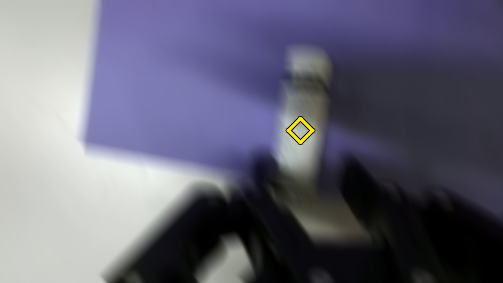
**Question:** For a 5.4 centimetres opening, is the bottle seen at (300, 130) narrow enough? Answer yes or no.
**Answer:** Yes.

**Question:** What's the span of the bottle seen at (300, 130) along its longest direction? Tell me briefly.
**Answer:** About 8.1 centimetres.

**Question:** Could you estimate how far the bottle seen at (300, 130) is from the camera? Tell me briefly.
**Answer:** 16.2 centimetres or so.

